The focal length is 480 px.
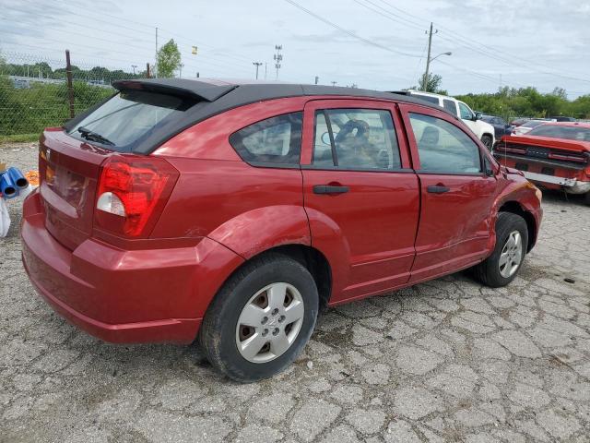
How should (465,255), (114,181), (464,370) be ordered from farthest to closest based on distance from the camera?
(465,255), (464,370), (114,181)

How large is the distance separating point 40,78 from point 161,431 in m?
11.7

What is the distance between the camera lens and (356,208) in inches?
109

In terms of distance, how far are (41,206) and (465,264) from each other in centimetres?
303

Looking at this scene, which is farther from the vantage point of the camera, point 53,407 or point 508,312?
point 508,312

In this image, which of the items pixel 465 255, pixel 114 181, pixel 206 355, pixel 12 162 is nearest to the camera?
pixel 114 181

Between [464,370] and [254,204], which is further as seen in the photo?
[464,370]

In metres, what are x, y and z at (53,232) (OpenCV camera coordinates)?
(-1.27, 0.06, 2.53)

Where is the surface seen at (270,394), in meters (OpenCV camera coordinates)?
(-0.13, 0.92, 2.54)

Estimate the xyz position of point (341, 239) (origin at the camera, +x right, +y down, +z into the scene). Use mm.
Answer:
(266, 103, 2730)

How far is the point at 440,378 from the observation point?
9.21 ft

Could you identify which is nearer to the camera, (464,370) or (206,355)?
(206,355)

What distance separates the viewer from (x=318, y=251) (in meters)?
2.69

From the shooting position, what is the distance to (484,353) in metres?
3.15

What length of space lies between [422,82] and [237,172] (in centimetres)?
4288

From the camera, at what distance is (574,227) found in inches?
277

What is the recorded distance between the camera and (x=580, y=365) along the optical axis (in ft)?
10.1

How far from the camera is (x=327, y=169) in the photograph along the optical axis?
8.79 ft

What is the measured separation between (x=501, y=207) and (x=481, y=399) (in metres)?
2.10

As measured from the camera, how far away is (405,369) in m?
2.87

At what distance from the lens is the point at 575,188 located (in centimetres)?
825

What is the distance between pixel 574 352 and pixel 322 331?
173 cm

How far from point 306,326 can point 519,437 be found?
3.94 feet
